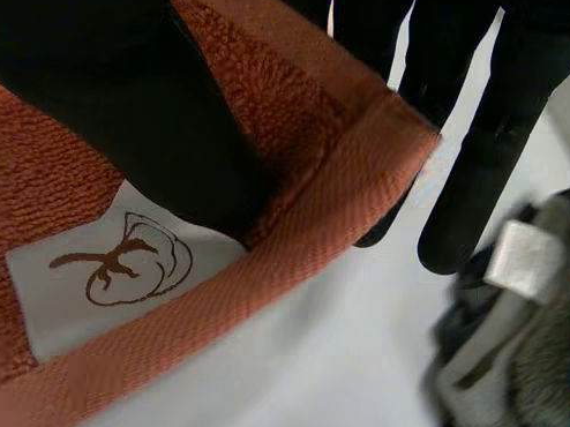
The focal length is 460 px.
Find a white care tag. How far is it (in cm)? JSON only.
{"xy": [527, 262], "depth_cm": 25.0}
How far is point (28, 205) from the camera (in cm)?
14.7
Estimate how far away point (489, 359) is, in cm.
22.0
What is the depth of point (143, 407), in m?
0.150
